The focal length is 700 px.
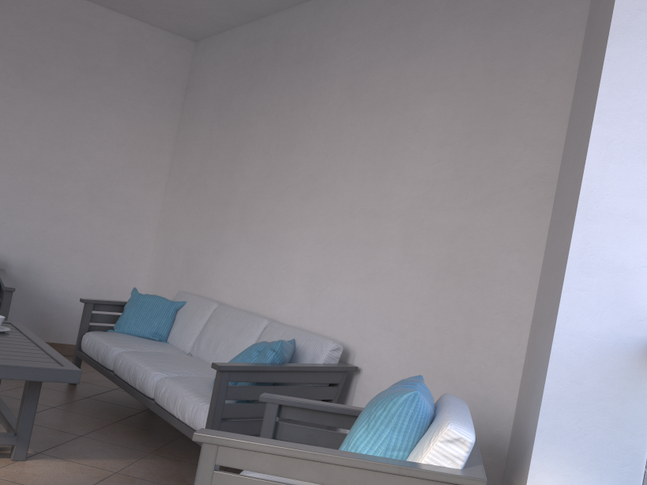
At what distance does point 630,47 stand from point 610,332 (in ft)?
3.10

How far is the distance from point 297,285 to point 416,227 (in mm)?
1054

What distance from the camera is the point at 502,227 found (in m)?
3.08

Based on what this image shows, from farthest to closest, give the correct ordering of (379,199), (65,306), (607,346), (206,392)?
(65,306) → (379,199) → (206,392) → (607,346)

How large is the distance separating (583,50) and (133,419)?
322 cm

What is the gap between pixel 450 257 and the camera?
3.30 meters

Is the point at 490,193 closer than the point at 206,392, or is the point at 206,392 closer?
the point at 490,193

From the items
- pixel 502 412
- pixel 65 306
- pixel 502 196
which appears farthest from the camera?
pixel 65 306

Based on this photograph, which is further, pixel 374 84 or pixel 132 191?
pixel 132 191

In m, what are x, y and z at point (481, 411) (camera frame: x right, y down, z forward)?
(0.68, 0.72, 2.99)

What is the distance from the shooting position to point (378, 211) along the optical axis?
12.5ft

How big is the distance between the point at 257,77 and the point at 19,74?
1.90 meters

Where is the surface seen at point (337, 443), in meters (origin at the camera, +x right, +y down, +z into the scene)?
(0.05, 0.76, 2.64)

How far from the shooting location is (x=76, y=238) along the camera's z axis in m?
5.86

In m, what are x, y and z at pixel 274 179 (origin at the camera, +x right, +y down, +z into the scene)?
(-0.33, -0.42, 4.75)

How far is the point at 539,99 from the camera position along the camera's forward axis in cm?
304

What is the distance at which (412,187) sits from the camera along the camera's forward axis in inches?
142

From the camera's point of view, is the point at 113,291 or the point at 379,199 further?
the point at 113,291

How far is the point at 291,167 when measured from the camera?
181 inches

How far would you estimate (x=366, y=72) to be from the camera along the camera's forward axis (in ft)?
13.5

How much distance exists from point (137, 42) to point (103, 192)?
1.31 m

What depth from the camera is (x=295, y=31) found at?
4890 millimetres

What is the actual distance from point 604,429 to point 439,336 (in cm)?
110
